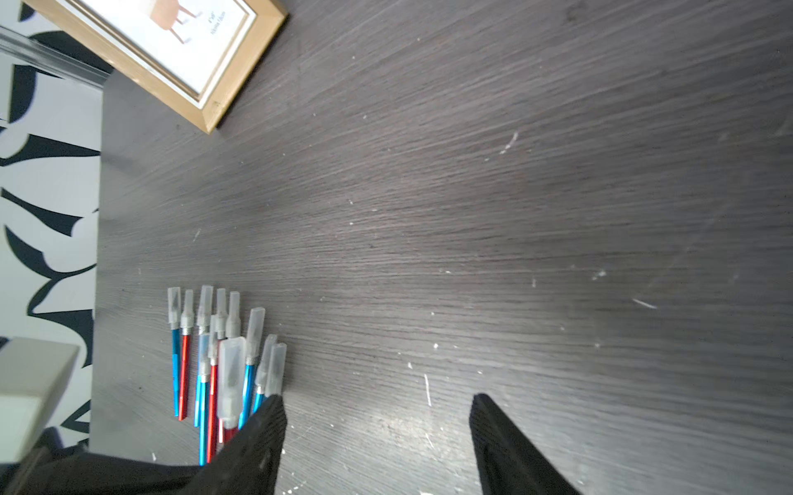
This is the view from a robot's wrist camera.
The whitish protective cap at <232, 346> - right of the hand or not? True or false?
False

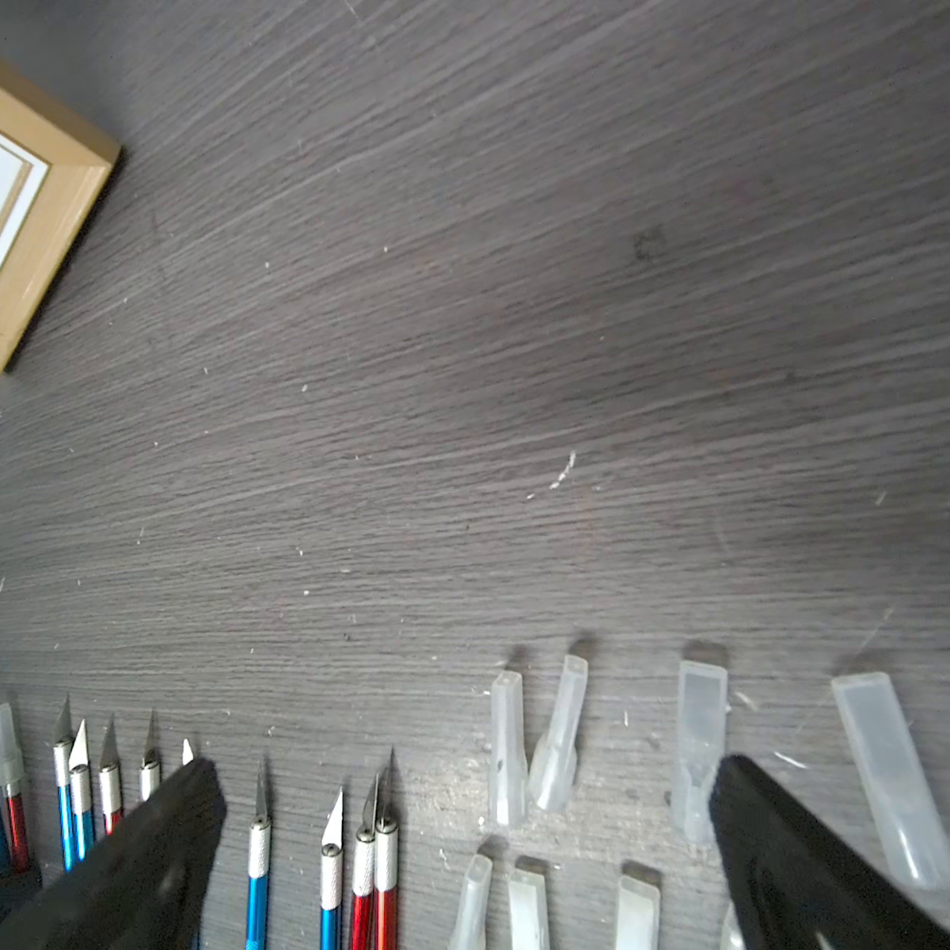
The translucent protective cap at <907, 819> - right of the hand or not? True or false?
True

